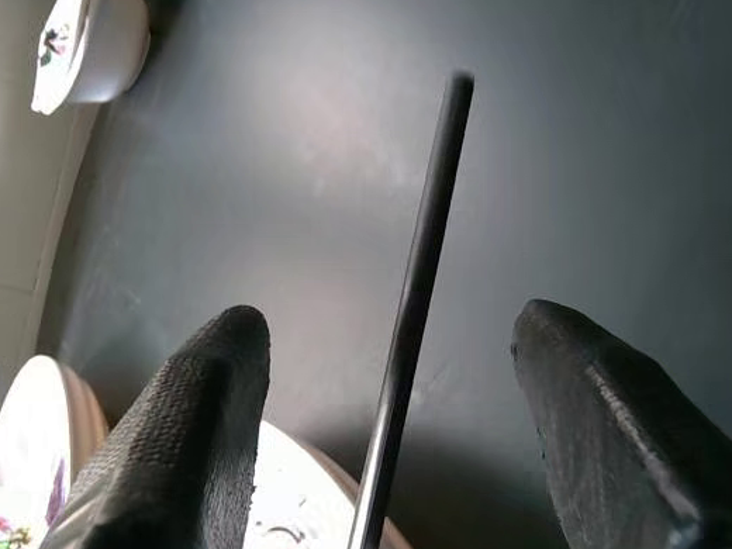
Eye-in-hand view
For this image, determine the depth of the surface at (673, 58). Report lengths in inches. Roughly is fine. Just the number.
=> 5
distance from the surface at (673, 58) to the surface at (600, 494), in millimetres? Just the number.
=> 101
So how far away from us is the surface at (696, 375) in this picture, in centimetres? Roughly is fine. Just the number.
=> 11
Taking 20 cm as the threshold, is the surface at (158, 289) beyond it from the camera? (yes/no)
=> Yes.
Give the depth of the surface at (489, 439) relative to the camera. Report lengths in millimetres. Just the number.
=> 136
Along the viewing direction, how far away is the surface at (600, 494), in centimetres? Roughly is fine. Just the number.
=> 7
